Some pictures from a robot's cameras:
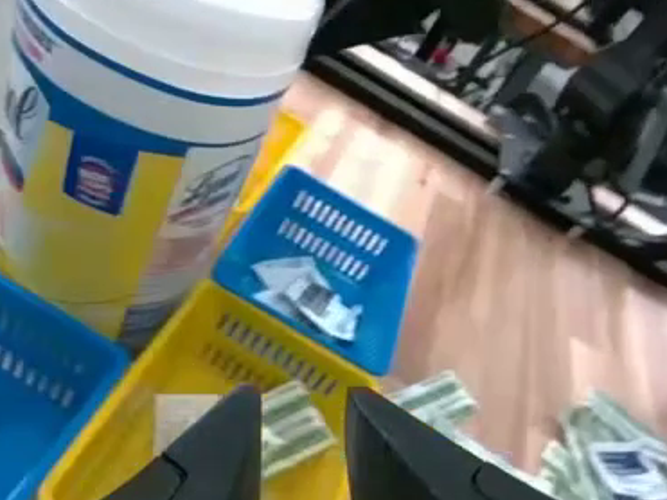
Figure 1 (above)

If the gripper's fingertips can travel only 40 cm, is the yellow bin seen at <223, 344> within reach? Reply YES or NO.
YES
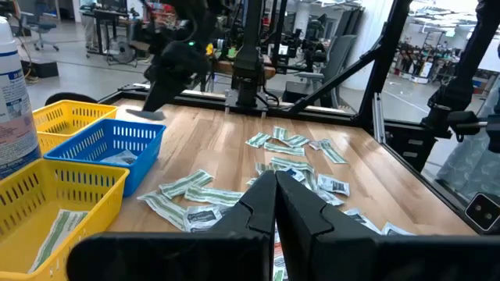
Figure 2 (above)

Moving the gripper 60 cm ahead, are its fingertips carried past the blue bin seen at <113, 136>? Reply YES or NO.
YES
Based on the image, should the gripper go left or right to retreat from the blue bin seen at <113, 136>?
Right
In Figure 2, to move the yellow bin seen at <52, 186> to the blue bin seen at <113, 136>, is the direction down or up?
Up
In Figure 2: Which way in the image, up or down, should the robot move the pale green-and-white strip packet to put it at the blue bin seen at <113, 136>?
Up
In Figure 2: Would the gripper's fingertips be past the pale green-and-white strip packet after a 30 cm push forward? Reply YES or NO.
YES
